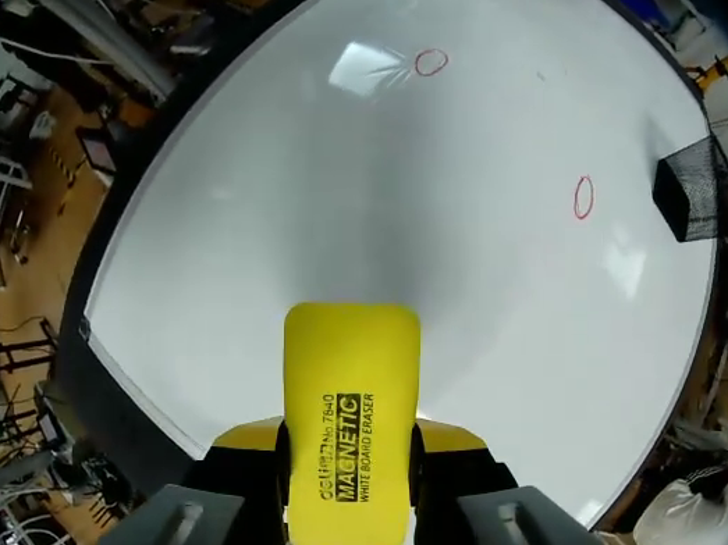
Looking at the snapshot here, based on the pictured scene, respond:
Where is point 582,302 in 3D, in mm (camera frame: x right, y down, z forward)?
(166, 19, 177)

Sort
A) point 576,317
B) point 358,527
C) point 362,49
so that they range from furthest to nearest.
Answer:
point 362,49 > point 576,317 > point 358,527

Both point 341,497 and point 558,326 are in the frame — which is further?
point 558,326

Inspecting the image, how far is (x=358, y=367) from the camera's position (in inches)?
3.45

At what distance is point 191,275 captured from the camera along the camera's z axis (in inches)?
7.46

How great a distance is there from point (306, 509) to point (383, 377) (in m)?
0.055

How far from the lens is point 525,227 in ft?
0.600

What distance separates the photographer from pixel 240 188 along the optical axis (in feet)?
0.631

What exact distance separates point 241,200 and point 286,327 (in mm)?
136

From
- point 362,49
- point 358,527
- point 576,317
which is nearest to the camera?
point 358,527

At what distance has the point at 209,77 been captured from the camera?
0.672ft

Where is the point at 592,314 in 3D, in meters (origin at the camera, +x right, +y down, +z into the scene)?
(0.178, 0.028, 0.176)

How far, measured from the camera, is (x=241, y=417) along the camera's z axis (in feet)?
0.594

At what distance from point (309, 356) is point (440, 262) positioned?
0.121 metres

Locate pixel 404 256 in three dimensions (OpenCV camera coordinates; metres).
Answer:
(0.025, -0.010, 0.185)

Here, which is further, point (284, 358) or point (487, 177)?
point (487, 177)

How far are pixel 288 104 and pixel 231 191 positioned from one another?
0.080 m

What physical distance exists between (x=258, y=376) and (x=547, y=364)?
20.7 cm

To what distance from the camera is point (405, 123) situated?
19.1 centimetres

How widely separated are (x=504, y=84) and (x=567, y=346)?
0.216 meters

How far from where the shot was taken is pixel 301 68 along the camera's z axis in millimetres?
198

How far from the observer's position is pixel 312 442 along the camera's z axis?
81mm
